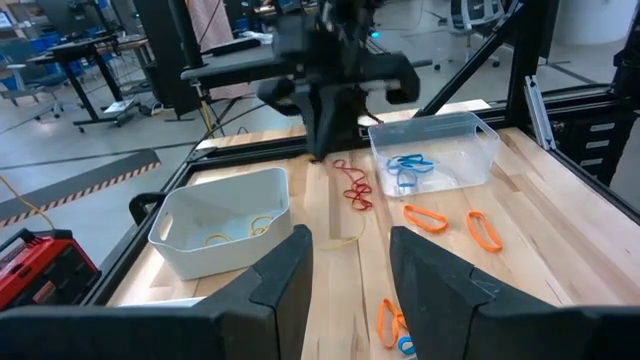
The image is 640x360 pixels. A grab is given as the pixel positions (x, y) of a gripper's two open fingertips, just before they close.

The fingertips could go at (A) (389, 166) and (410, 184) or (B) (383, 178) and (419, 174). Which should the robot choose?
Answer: A

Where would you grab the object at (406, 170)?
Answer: [[365, 174], [413, 164]]

